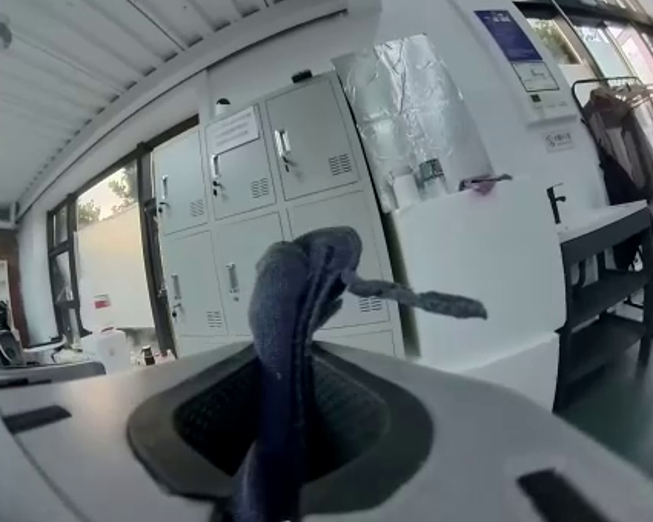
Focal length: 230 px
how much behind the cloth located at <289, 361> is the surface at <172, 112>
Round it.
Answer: 1.3m.
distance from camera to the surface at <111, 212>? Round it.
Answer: 1.8m.
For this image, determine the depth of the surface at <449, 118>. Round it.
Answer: 0.7m.
